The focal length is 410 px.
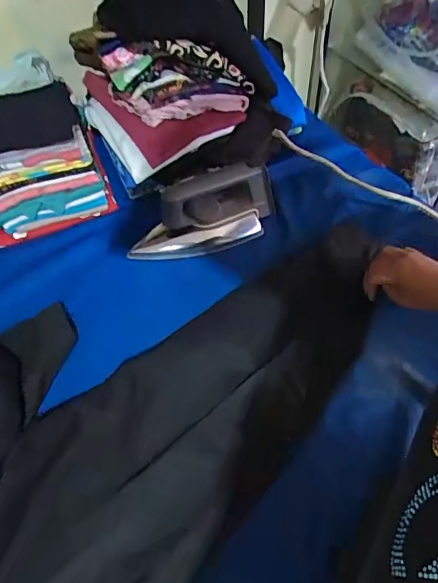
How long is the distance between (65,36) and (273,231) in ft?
1.556

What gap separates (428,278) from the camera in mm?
469

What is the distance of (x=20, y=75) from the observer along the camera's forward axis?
628mm

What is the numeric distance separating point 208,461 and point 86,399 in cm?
16.0

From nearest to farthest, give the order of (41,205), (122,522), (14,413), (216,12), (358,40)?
(122,522) → (14,413) → (216,12) → (41,205) → (358,40)

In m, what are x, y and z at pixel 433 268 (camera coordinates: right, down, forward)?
(0.250, -0.026, 0.471)

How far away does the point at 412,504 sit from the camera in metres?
0.196

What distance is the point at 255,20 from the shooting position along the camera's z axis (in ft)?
2.808

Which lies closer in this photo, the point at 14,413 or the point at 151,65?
the point at 14,413

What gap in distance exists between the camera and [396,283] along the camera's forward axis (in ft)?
1.604

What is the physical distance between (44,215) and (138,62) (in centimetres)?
25.4

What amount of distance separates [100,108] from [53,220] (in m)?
0.204

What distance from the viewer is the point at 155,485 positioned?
41.7 cm

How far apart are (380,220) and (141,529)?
546 mm

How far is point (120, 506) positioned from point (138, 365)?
0.513 feet

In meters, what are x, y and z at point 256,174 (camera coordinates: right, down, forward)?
(0.055, -0.165, 0.593)

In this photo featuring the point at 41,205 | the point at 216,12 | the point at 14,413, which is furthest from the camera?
the point at 41,205

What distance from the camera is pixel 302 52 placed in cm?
102.8

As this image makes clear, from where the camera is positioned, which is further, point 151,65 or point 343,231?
point 343,231

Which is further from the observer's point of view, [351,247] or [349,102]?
[349,102]

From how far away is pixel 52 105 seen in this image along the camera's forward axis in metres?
0.647

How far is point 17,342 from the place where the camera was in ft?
1.645

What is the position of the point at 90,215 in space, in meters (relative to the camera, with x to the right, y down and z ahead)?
(-0.197, -0.116, 0.655)
